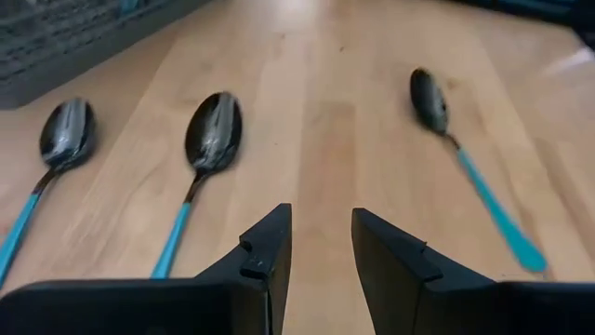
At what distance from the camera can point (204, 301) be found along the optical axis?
35mm

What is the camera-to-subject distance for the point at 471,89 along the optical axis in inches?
13.44

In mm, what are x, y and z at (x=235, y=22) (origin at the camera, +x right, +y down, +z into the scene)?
(-73, -168, 342)

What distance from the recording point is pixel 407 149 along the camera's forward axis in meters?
0.270

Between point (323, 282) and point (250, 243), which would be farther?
point (323, 282)

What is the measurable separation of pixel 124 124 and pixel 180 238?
4.39 inches

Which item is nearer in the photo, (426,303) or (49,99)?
(426,303)

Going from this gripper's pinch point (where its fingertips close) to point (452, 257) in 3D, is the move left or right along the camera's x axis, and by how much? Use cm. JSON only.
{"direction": "right", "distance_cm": 9.9}

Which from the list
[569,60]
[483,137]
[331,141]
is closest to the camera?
[331,141]

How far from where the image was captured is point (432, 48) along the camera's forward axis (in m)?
0.379

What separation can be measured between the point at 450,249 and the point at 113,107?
11.20 inches

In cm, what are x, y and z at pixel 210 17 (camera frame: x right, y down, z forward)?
(-10.2, -17.4, 34.0)

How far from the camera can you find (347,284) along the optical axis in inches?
7.53

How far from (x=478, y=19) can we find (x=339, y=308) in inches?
18.83

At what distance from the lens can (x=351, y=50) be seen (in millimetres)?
346

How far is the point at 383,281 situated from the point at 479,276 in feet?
0.075

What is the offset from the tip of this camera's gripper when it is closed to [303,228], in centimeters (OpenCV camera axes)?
(-0.8, 2.1, 10.0)

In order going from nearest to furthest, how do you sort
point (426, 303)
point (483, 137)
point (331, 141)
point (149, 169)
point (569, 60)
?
point (426, 303) → point (149, 169) → point (331, 141) → point (483, 137) → point (569, 60)

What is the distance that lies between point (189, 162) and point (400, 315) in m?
0.183

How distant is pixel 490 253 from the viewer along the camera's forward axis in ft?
0.726

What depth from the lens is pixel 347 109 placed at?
0.288 meters

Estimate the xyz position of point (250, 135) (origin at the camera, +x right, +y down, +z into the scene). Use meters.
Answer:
(-0.041, -0.029, 0.250)

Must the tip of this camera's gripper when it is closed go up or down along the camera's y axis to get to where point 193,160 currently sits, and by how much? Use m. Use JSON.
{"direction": "up", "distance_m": 0.026}

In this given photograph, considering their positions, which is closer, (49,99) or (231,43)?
(49,99)

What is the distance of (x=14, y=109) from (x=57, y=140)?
0.066 metres

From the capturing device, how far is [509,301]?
0.121ft

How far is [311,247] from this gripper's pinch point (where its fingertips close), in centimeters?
9.8
